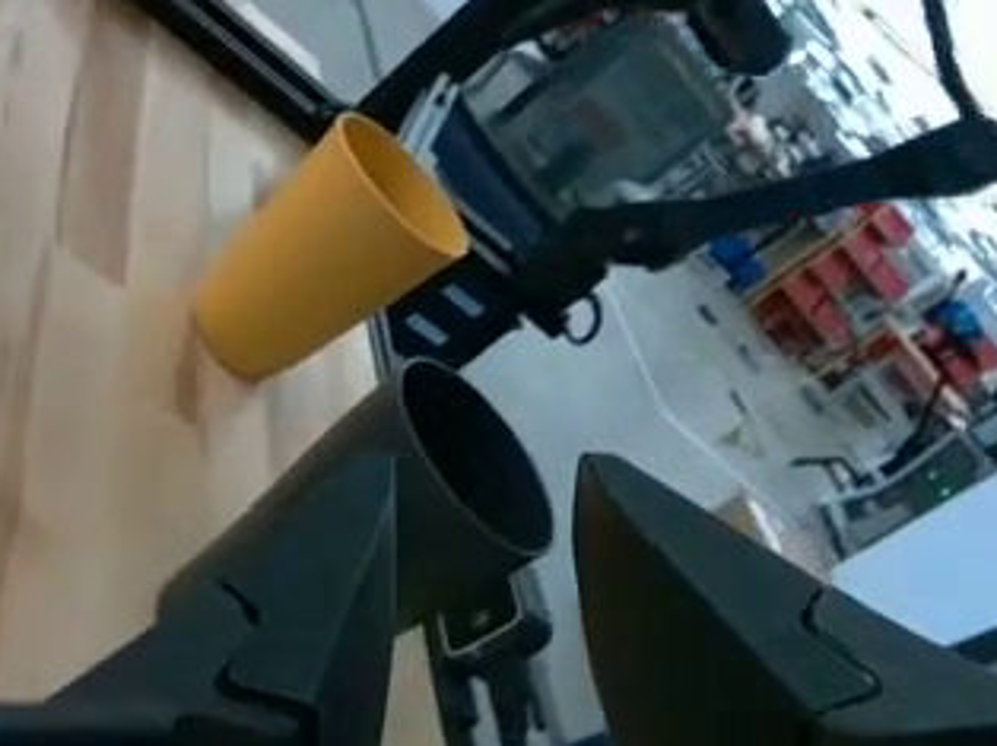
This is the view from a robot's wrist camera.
Could you tell me how long the yellow-orange cup is in the real world? -> 137 millimeters
Would the yellow-orange cup make it through a 40 millimeters-wide passage? Write 1 for yes and 0 for no. -> 0
